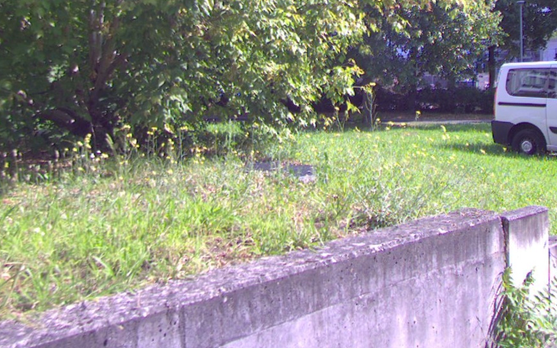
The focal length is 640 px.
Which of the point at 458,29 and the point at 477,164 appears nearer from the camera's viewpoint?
the point at 477,164

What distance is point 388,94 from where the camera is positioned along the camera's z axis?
3036 centimetres

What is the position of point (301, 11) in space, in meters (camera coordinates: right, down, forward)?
(0.25, -1.66, 6.67)

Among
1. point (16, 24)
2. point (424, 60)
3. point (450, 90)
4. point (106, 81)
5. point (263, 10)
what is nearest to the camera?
point (16, 24)

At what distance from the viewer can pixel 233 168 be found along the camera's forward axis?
5.24 metres

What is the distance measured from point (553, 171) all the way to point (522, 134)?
4074mm

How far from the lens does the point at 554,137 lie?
1222cm

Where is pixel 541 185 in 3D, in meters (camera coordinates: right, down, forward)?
(3.01, 0.11, 7.49)

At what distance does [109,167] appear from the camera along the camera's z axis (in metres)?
5.01

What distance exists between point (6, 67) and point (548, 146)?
10491 mm

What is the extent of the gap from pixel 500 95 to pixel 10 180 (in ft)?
35.3

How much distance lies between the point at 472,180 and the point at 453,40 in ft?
42.3

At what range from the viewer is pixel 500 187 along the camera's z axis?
21.9ft

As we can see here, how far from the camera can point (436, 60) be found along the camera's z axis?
64.0ft

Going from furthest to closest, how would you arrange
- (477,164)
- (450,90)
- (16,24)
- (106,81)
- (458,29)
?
(450,90), (458,29), (477,164), (106,81), (16,24)

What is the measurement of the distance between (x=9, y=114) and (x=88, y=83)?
1.02 metres

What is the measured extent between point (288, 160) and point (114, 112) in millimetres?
25488

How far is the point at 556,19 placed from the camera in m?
25.6

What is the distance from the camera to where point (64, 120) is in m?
6.57

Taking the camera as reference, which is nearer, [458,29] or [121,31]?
[121,31]

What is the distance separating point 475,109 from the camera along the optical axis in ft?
93.7

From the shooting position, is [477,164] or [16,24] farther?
[477,164]

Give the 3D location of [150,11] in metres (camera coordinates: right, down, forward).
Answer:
(-0.92, -1.13, 4.46)
